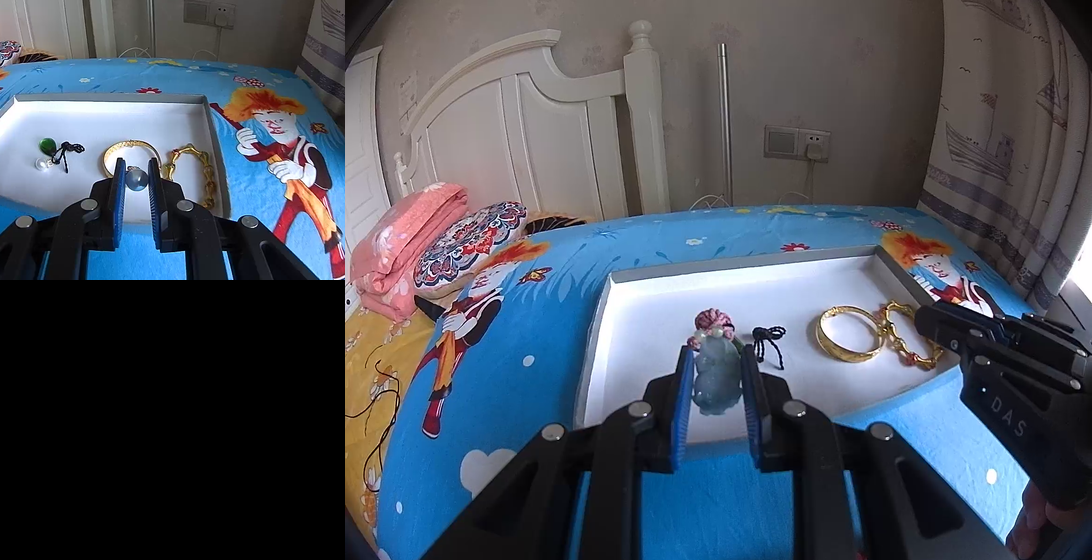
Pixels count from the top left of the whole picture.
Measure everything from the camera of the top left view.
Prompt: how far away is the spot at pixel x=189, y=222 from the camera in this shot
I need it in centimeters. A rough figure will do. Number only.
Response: 7

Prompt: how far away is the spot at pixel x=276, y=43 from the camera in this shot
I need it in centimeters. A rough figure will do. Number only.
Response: 62

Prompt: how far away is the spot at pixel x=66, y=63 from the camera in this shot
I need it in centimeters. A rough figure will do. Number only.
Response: 39

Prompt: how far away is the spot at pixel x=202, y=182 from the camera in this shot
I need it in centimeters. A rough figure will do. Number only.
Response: 21

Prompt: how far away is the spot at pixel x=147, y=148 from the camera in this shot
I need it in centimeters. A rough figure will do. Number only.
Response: 24

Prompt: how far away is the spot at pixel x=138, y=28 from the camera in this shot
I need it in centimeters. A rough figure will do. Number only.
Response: 70

